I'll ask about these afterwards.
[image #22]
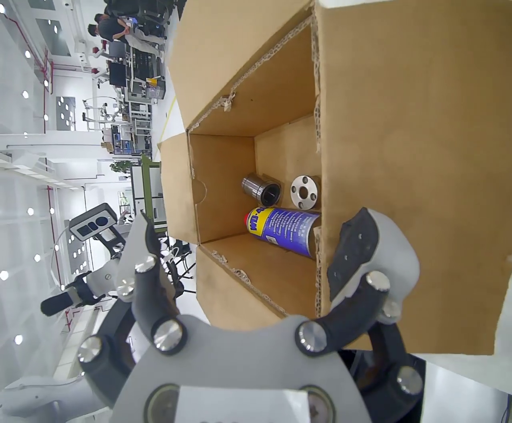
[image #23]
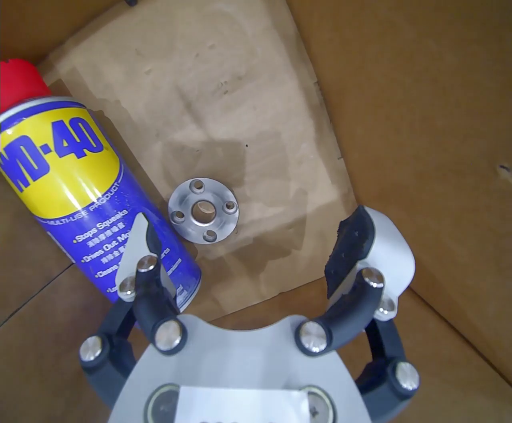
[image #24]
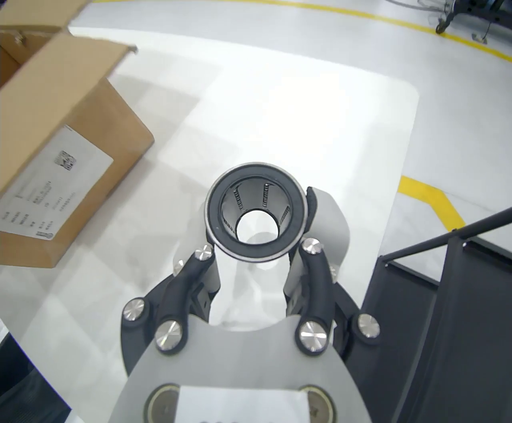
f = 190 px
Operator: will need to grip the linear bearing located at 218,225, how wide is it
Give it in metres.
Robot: 0.051 meters
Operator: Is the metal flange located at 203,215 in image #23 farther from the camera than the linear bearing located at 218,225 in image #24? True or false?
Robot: true
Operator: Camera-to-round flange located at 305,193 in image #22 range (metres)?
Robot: 0.318 meters
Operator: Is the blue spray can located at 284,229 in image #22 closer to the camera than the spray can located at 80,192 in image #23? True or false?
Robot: false
